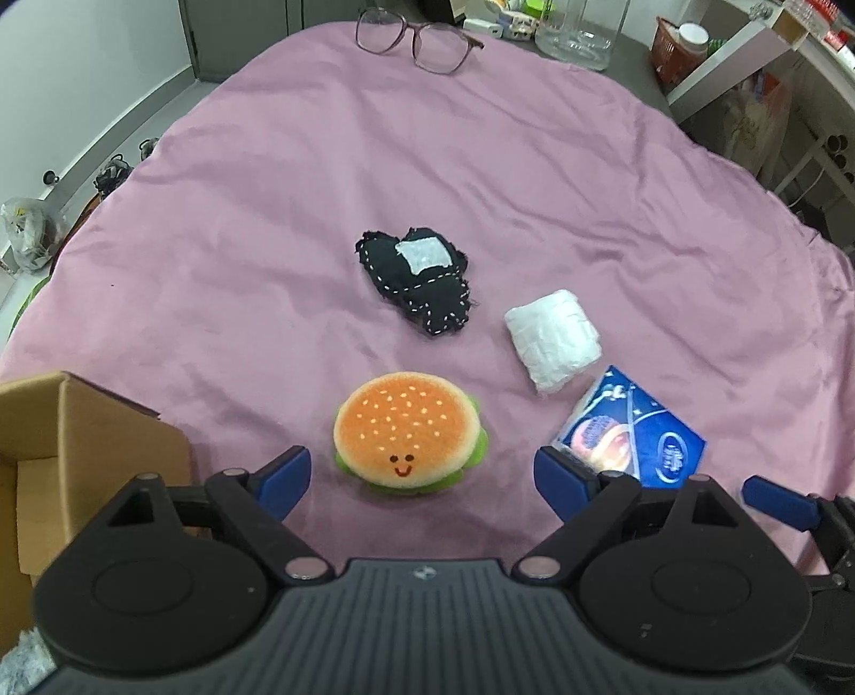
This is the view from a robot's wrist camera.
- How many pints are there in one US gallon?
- Eight pints
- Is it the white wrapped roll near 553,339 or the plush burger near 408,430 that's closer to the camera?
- the plush burger
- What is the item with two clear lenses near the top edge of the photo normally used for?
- Helping someone see clearly
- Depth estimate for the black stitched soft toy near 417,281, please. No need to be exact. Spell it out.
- twenty centimetres
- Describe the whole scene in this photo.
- A dark gripper with blue fingertips reaches over a surface covered in pink cloth, where a smiling plush burger, a black item with white stitching, a white wrapped bundle and a blue packet are laid out. An open cardboard box stands at the lower left, and a pair of glasses rests near the far edge. Behind them are a pale wall, part of the floor and some clutter.
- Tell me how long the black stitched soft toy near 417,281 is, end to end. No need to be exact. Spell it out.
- seven centimetres
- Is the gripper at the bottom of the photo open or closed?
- The gripper is open, with a wide gap between its fingertips.
